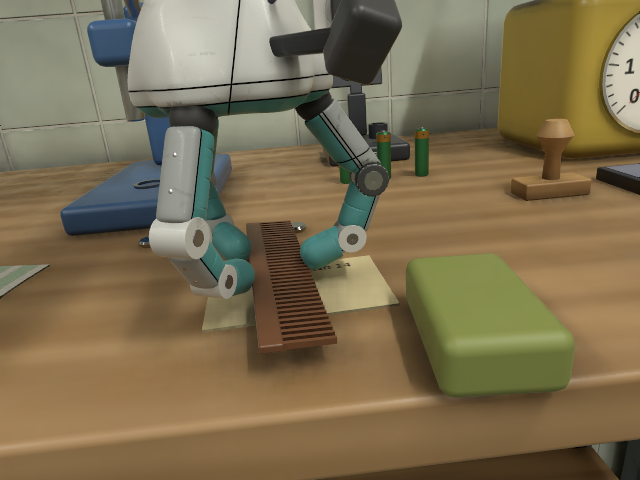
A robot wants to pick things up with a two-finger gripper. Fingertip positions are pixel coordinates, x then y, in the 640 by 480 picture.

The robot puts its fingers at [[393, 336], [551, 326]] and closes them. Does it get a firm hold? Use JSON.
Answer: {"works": true}

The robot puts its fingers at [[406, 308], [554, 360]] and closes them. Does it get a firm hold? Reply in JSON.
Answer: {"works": false, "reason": "too_narrow"}

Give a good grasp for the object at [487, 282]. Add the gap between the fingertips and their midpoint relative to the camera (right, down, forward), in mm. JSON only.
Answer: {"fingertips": [[389, 349], [578, 347]], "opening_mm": 74, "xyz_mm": [65, 44, 189]}

